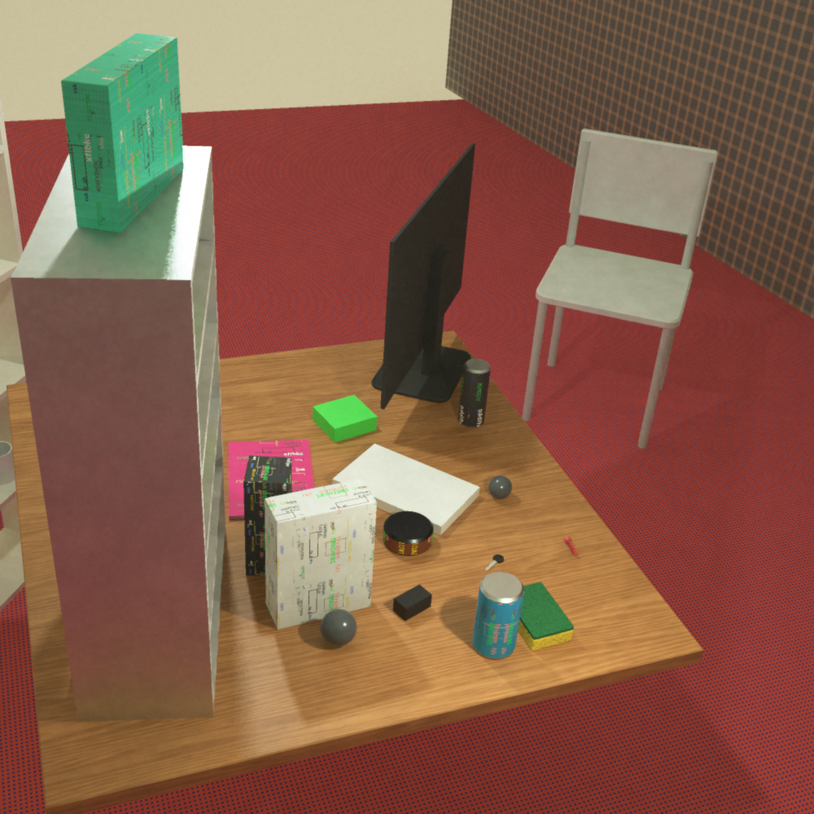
The box at column 319, row 552 is how far from the camera? Answer in a sentence. The box at column 319, row 552 appears at a camera distance of 1.60m.
Quick sanity check: the block at column 412, row 602 more than 1m out from the camera? Yes.
Between the block at column 412, row 602 and the ball at column 500, row 487, how far is it? Answer in a sentence. The vector from the ball at column 500, row 487 to the block at column 412, row 602 has a length of 0.34m.
Give me the depth of the ball at column 500, row 487. Answer in a sentence. The camera sees the ball at column 500, row 487 at a depth of 1.93m.
Say the depth of the point at column 318, row 568. Answer in a sentence. The photo places the point at column 318, row 568 at a depth of 1.61m.
Does the point at column 696, row 37 or the point at column 287, row 593 sit farther from the camera? Answer in a sentence. Of the point at column 696, row 37 and the point at column 287, row 593, the camera is farther from the point at column 696, row 37.
is the point at column 12, row 808 further away than 1m from cam Yes.
